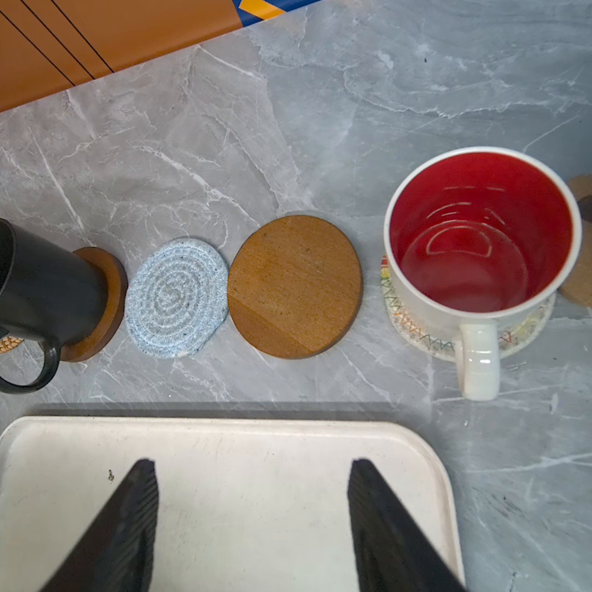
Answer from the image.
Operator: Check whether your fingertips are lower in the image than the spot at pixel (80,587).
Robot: nope
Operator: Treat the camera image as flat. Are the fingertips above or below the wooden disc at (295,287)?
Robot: below
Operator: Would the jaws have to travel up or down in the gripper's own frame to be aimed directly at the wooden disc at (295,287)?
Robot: down
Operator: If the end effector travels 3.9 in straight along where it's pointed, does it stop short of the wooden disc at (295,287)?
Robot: yep
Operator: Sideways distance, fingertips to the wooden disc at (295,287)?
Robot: right by 1.2 in
